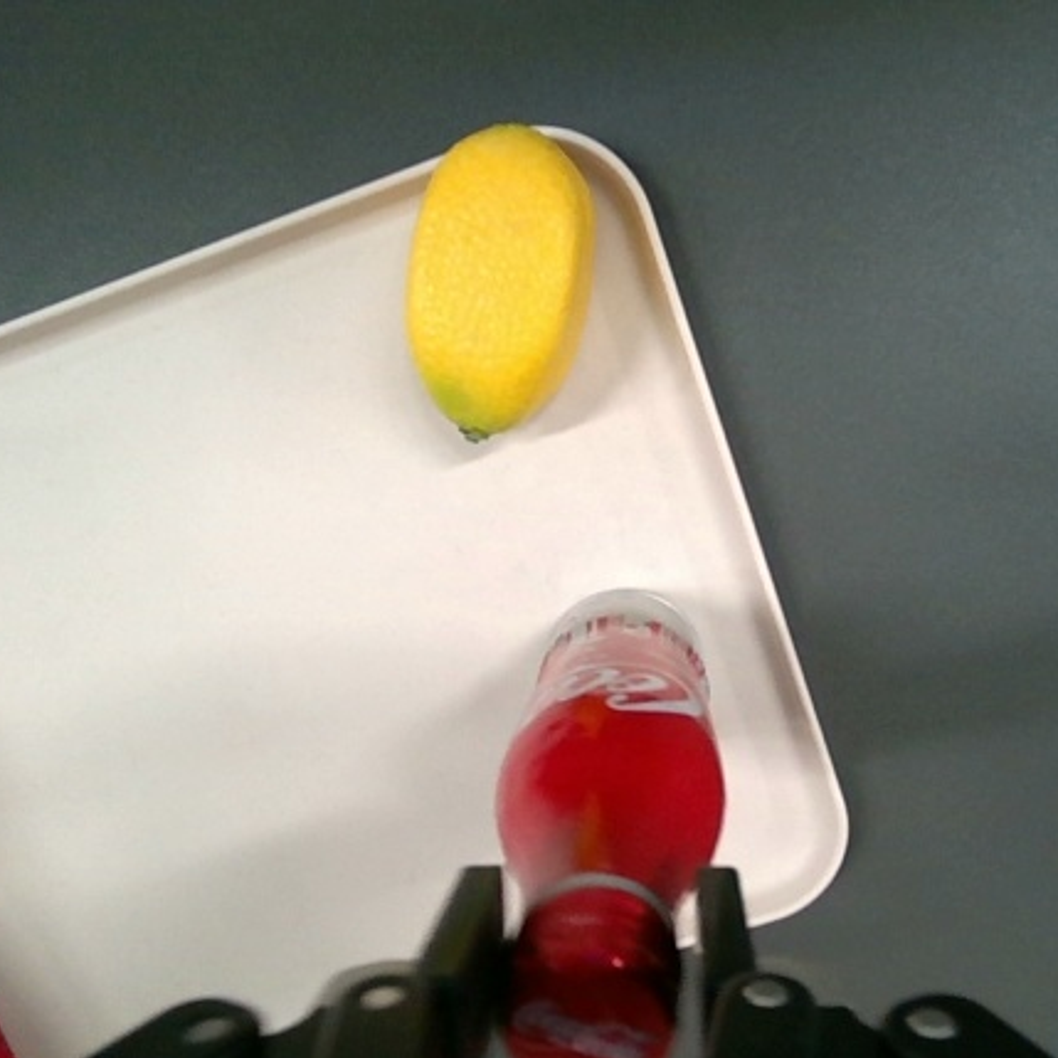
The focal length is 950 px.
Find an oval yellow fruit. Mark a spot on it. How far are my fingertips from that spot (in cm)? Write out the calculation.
Where the fingertips would meet: pixel (587, 920), depth: about 15.5 cm
Oval yellow fruit: pixel (501, 274), depth: about 25.2 cm
Forward = object depth - fingertip depth = 25.2 - 15.5 = 9.7 cm
Right of the fingertips: about -2.9 cm
Down from the fingertips: about -13.8 cm
Total distance = sqrt(forward^2 + right^2 + down^2) = sqrt(9.7^2 + (-2.9)^2 + (-13.8)^2) = 17.1 cm
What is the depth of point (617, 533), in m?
0.308
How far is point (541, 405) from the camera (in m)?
0.276
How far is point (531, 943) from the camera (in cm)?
14.4
